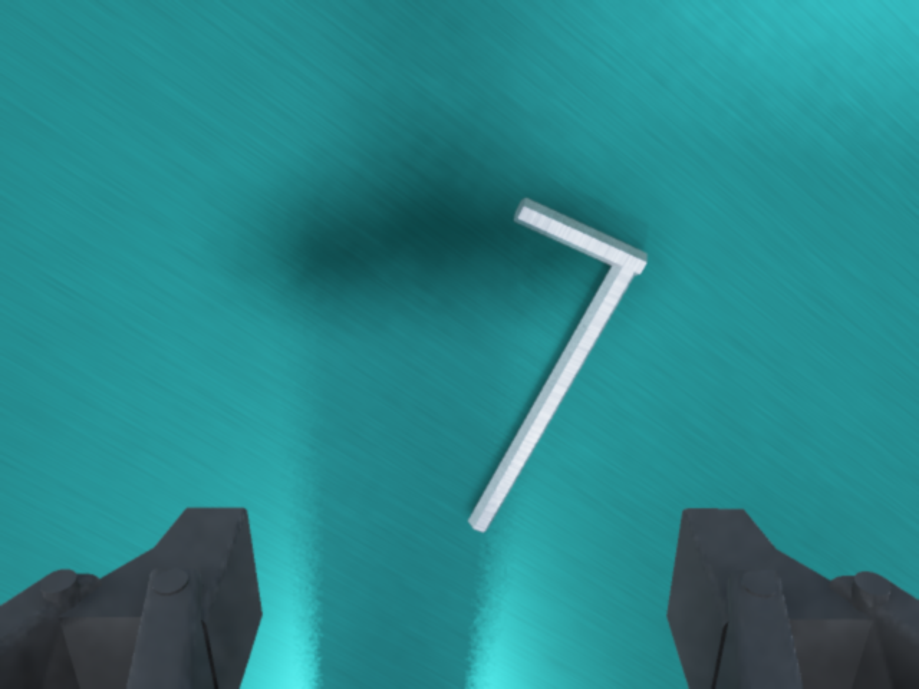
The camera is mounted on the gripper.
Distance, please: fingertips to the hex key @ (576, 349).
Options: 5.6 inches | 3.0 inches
3.0 inches
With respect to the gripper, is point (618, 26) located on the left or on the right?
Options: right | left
right
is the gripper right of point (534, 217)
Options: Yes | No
No
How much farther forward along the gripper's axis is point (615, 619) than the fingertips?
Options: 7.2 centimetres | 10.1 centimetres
7.2 centimetres
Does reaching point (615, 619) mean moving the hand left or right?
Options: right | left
right
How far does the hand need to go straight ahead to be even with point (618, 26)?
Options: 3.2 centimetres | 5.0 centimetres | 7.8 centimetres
7.8 centimetres
